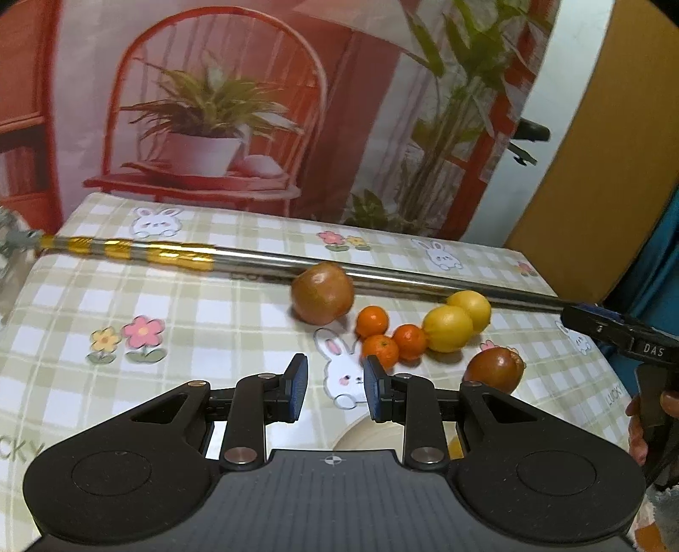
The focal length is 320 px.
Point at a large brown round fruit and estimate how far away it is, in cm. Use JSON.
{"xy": [321, 292], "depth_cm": 30.3}
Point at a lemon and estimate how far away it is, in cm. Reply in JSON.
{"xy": [446, 326], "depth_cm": 32.9}
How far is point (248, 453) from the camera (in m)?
0.06
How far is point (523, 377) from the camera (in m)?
0.36
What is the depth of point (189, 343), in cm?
27.0
